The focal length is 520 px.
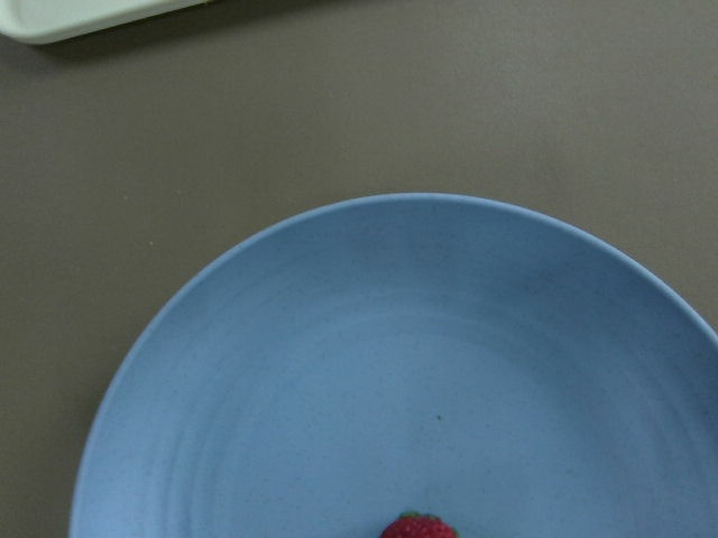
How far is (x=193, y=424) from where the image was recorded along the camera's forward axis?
0.19 metres

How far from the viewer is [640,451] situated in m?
0.18

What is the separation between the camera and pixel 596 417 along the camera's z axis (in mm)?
182

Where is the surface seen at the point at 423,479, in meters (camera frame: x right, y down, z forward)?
(0.023, 0.077, 0.188)

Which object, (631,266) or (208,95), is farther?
(208,95)

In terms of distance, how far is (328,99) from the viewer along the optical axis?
219mm

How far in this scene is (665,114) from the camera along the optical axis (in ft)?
0.65

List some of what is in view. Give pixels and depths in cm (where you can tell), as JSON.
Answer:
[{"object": "plate", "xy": [337, 335], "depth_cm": 20.0}, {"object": "strawberry", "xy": [420, 526]}]

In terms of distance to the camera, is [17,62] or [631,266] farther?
[17,62]

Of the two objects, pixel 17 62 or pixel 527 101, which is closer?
pixel 527 101

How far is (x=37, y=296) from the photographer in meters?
0.22

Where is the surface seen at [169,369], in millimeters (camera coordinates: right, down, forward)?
(-68, 37, 186)

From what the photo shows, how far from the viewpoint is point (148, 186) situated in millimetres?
225

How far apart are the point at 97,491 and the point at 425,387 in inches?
4.74

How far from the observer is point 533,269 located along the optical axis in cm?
18.4

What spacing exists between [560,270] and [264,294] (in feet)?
0.35

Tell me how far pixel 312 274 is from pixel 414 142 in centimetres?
6.9

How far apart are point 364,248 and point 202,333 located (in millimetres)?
66
